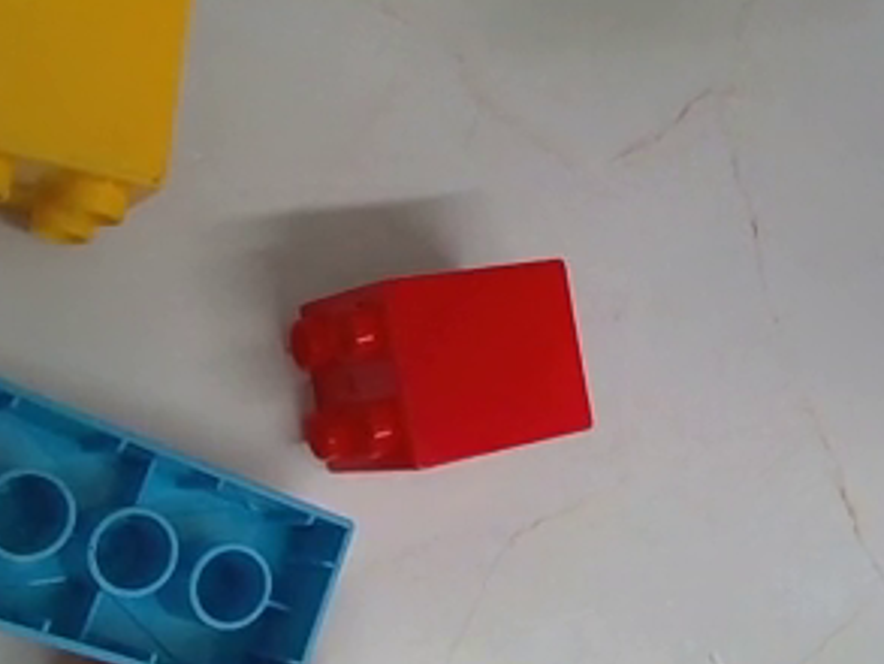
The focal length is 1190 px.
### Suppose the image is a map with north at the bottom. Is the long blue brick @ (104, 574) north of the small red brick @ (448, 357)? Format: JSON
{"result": "yes"}

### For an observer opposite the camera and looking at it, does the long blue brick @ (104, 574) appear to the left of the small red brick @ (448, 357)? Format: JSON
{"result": "no"}

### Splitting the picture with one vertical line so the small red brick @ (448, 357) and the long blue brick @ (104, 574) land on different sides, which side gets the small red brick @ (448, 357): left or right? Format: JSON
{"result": "right"}

